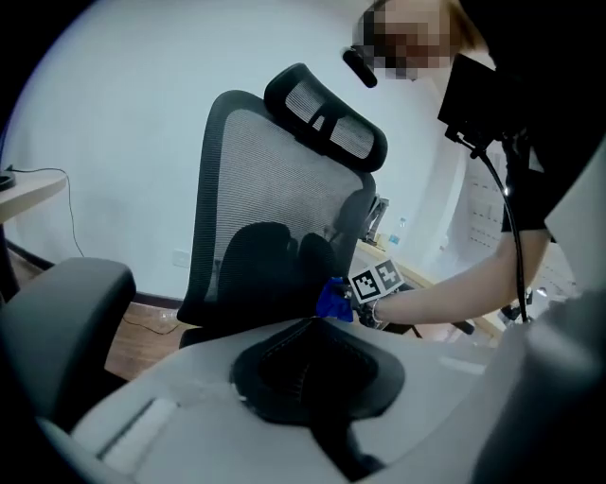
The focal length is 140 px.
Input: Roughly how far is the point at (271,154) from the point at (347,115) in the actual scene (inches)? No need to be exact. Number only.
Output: 9
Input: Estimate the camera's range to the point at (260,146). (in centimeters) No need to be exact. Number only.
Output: 24
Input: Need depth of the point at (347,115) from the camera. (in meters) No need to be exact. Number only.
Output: 0.27
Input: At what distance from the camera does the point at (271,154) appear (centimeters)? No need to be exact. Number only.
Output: 26
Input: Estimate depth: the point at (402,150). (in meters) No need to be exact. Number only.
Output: 0.90
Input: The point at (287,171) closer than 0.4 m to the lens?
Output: Yep
